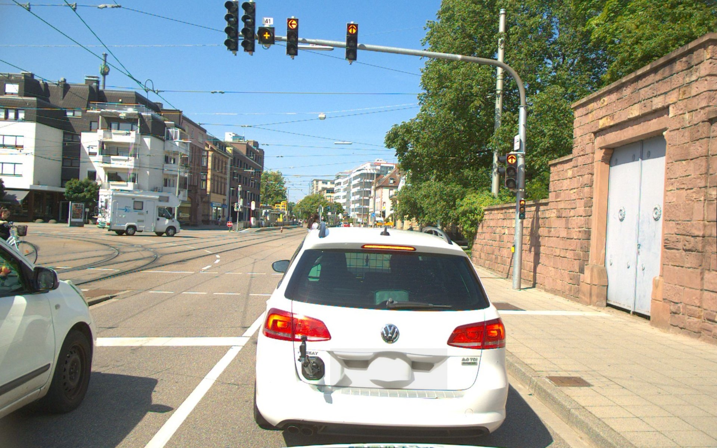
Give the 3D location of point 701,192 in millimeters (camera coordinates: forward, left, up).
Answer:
(8083, -4524, 354)

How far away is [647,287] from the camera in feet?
33.1

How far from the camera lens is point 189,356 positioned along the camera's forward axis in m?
6.59

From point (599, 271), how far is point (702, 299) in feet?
11.5

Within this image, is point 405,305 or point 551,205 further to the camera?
point 551,205

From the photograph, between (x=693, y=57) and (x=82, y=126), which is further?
(x=82, y=126)

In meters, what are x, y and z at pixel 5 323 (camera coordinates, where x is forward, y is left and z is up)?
(3.69, 2.20, -0.60)

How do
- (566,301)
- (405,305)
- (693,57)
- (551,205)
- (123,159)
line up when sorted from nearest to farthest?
(405,305) → (693,57) → (566,301) → (551,205) → (123,159)

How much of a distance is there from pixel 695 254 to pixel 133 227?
38.0 metres

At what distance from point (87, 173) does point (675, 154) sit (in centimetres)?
7115

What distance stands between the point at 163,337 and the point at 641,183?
26.5 ft

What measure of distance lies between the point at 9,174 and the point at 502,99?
57.4 meters

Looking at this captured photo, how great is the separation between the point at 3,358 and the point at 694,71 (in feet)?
28.6

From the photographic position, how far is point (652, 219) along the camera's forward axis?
10.0 metres

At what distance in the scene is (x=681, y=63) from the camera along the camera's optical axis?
8695 millimetres

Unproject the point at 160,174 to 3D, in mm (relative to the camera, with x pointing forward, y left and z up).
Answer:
(74009, 25041, 5349)

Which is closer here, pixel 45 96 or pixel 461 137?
pixel 461 137

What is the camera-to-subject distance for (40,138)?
6456 cm

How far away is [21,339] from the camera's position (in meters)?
3.83

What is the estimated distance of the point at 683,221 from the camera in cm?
849

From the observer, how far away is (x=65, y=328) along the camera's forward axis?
4.42 meters

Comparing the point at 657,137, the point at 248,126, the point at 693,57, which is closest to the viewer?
the point at 693,57

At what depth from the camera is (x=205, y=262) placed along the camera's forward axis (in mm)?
20809
